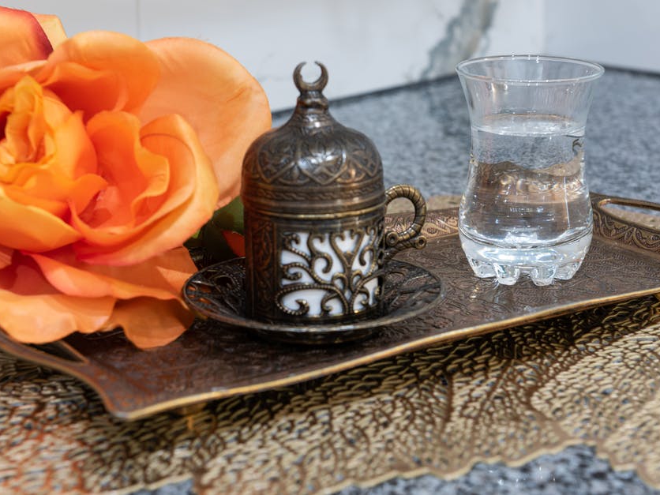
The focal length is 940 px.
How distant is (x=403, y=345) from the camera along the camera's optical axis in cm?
45

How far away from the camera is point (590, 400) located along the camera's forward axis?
0.48 metres

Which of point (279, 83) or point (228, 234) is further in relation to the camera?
point (279, 83)

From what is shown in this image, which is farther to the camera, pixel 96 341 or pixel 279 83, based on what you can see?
pixel 279 83

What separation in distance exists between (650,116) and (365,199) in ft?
3.11

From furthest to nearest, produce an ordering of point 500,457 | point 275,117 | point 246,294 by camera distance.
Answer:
point 275,117 > point 246,294 > point 500,457

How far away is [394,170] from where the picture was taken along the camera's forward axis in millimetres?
1041

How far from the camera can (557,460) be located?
16.9 inches

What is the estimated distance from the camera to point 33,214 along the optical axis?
1.45ft

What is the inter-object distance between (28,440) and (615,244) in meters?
0.43

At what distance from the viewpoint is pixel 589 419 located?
0.46 metres

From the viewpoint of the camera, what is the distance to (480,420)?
0.45 meters

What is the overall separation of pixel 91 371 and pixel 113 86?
0.15 metres

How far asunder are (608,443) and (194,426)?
0.19m

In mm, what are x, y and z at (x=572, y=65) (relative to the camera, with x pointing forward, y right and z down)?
(599, 154, -115)

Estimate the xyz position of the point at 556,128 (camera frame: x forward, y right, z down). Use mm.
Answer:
(574, 138, -72)

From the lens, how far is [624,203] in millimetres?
710

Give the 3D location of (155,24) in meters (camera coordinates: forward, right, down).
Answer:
(1.12, -0.21, -0.27)

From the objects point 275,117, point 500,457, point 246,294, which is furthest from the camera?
point 275,117

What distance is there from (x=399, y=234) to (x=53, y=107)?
193 millimetres

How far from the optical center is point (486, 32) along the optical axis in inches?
61.3

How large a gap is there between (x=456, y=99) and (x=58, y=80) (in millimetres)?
984

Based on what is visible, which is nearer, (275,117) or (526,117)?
(526,117)
